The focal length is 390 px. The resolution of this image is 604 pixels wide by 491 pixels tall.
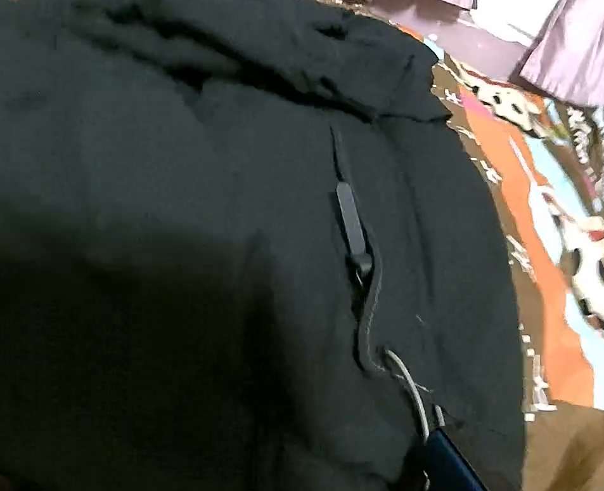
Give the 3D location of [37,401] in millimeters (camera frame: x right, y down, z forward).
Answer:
(-76, 42, 87)

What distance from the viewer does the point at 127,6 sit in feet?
0.859

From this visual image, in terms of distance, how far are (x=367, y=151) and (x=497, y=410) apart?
0.163m

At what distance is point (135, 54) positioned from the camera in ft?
0.846

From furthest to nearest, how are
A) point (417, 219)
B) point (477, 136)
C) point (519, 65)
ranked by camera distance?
point (519, 65)
point (477, 136)
point (417, 219)

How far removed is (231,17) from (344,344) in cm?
30.3

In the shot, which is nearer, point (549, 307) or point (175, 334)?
point (175, 334)

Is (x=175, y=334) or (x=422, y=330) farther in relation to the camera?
(x=422, y=330)

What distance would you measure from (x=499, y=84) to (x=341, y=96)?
3.076 ft

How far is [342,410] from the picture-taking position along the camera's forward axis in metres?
0.119

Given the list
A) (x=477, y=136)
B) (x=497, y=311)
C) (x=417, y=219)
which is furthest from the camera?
(x=477, y=136)

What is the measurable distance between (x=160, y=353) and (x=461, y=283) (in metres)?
0.142

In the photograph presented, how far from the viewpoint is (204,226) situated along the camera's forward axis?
15.6 cm

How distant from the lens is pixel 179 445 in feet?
0.322

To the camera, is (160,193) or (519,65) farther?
(519,65)

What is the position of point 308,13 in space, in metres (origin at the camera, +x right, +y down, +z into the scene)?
(0.014, -0.288, 0.419)

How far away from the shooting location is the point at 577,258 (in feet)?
1.559

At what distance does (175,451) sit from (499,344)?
14.7 centimetres

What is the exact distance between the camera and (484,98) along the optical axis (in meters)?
0.873

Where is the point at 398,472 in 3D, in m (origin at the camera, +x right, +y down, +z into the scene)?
(0.034, 0.073, 0.111)

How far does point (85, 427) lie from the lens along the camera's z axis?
0.089 m

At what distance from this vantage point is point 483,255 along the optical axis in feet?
0.654

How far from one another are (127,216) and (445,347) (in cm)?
14.4
